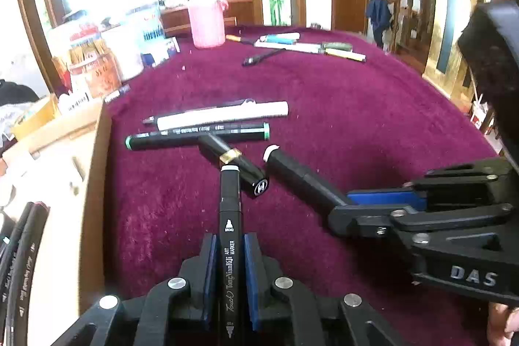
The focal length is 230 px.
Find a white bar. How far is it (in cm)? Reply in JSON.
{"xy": [273, 108], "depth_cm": 22.9}
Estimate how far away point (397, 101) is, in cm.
25.6
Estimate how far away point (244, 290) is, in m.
0.102
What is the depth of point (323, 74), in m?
0.318
